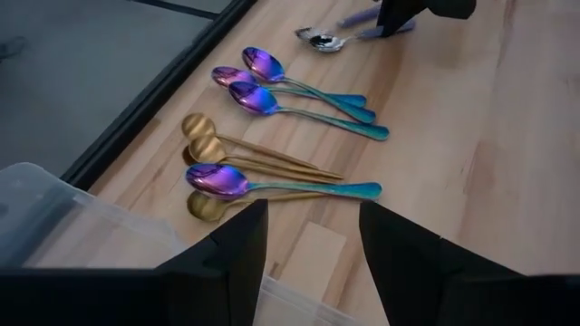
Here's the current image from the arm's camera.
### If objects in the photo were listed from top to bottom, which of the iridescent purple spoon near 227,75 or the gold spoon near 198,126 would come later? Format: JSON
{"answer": "the gold spoon"}

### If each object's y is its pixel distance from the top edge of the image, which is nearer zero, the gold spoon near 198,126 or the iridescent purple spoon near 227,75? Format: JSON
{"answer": "the iridescent purple spoon"}

